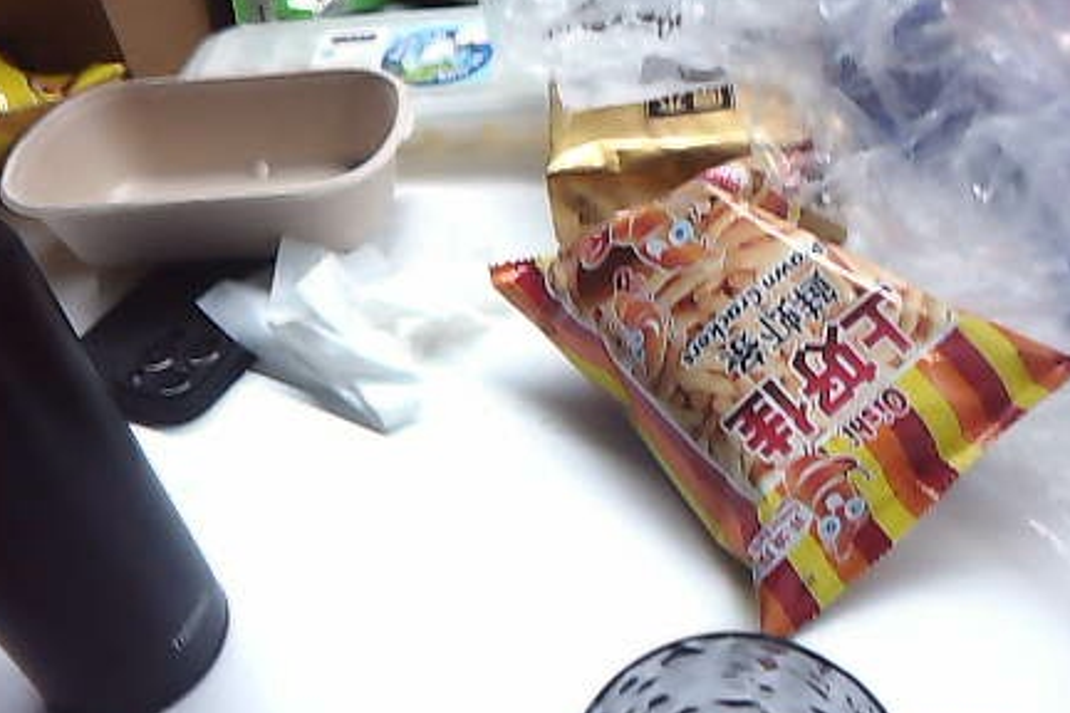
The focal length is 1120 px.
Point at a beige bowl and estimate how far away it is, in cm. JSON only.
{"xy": [152, 169], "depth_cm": 59.4}
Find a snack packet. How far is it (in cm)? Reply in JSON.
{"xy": [813, 402], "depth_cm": 37.7}
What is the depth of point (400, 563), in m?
0.413
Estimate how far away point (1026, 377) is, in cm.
39.1
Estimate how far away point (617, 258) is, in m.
0.416
